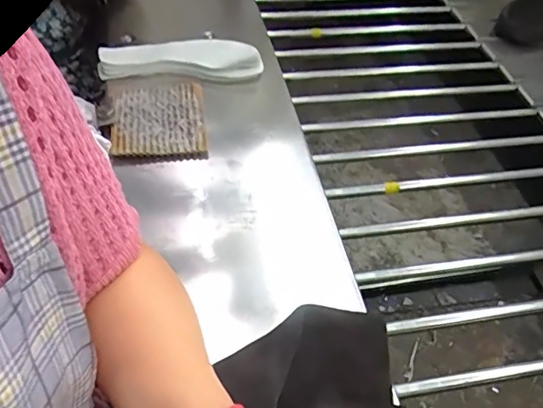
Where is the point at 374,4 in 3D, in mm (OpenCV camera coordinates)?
(197, -382, 966)

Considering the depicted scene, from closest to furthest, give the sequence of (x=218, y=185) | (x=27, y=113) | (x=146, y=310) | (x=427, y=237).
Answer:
(x=27, y=113) → (x=146, y=310) → (x=427, y=237) → (x=218, y=185)

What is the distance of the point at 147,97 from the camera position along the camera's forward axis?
2.105 ft

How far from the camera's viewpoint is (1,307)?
0.216 m

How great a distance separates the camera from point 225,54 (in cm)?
70.1

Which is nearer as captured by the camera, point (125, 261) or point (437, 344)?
point (125, 261)

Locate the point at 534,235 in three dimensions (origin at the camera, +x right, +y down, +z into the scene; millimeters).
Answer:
(431, 52, 830)

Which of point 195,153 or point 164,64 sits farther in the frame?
point 164,64

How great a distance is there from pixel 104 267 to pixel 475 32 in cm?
79.7

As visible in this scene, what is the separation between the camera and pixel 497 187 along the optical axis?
90.1cm

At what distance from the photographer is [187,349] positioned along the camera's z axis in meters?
0.330

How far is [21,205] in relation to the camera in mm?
227

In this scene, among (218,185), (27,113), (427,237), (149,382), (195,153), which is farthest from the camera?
(218,185)

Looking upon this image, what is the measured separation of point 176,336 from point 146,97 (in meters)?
0.393

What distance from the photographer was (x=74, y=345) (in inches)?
10.90

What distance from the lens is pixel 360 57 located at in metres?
0.898

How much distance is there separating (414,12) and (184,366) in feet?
2.703

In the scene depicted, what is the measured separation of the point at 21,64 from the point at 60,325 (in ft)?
0.430

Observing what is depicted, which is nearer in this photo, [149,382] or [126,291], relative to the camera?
[149,382]

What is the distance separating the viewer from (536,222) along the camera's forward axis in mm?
802

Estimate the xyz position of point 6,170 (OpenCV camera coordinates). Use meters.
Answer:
(-0.115, -0.015, 0.220)

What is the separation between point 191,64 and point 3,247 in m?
0.526

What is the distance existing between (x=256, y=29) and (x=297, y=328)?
0.532m
